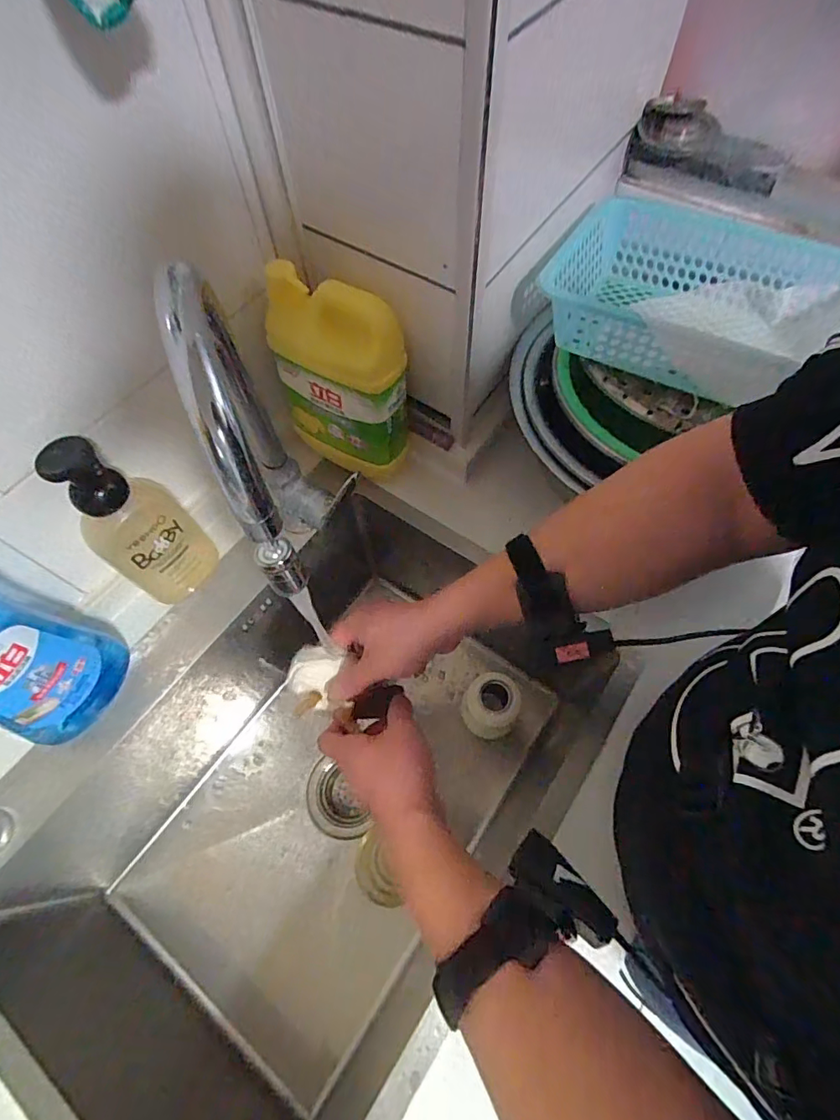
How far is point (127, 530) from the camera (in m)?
0.451
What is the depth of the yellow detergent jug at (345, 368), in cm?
52.8
